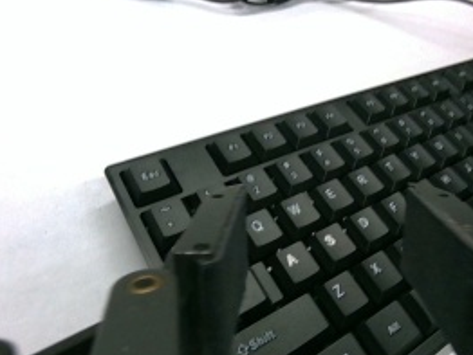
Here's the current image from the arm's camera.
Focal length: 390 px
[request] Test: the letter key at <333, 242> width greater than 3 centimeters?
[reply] no
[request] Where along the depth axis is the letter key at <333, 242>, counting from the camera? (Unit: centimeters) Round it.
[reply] 16 centimeters
